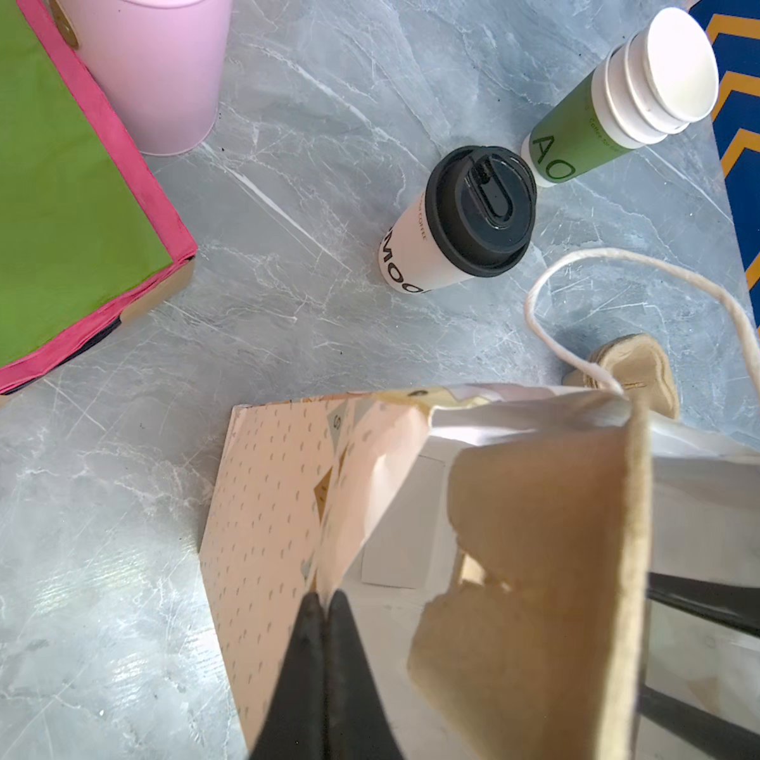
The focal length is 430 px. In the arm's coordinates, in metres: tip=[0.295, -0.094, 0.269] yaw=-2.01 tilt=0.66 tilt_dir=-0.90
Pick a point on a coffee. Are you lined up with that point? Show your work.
Coffee: pixel (460, 235)
Going straight down, the gripper lands at: (220, 490)
Error right in the picture ≈ 0.151 m
Error up in the picture ≈ 0.161 m
Picture right, in the arm's axes = (cos(yaw), sin(yaw)) = (cos(-2.01), sin(-2.01)) = (-0.425, -0.905)
Picture up, in the arm's axes = (-sin(yaw), cos(yaw)) = (0.905, -0.425)
Move = error right × picture right + error up × picture up = 0.151 × (-0.425, -0.905) + 0.161 × (0.905, -0.425) = (0.082, -0.205) m
New position = tip + move = (0.295, -0.094) + (0.082, -0.205) = (0.377, -0.299) m
Distance to move = √(0.082² + (-0.205)²) = 0.221 m
Lined up (within 0.02 m)? 0.221 ≥ 0.02, so no
